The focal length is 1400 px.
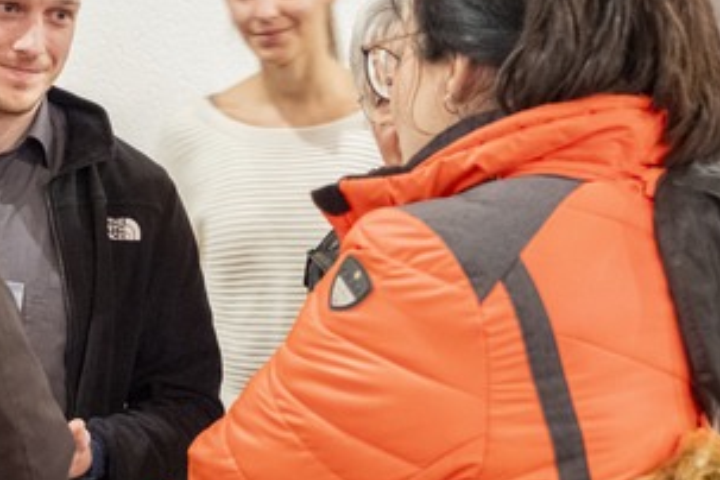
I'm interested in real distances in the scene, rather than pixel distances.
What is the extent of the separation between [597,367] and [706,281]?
13 cm

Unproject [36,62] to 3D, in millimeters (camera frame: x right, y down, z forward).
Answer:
(-470, -258, 2002)

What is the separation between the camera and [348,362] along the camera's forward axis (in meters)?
1.31

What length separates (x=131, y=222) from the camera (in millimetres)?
2050

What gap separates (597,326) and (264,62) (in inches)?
52.9

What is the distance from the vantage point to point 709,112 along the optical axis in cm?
139

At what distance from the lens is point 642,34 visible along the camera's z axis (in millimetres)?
1396

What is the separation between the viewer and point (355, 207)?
1.48 meters

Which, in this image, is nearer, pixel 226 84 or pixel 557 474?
pixel 557 474

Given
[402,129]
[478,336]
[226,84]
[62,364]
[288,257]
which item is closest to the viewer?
[478,336]

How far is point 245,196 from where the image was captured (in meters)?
2.46

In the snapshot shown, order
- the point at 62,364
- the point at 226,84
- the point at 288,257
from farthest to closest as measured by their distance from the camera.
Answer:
the point at 226,84 → the point at 288,257 → the point at 62,364

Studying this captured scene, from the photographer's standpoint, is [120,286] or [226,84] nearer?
[120,286]

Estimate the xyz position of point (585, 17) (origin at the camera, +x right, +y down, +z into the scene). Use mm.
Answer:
(220, -217, 1382)

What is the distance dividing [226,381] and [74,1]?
804 mm

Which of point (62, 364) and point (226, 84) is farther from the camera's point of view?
point (226, 84)

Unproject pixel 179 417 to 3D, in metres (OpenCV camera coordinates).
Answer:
(-0.26, 0.26, 2.02)

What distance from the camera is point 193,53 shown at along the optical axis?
2.92 meters

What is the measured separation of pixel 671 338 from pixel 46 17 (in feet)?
3.66

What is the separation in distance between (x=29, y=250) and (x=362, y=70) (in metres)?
0.56

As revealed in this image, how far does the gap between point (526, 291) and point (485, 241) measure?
6 centimetres

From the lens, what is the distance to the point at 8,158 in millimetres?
2037

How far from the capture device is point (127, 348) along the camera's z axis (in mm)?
2032
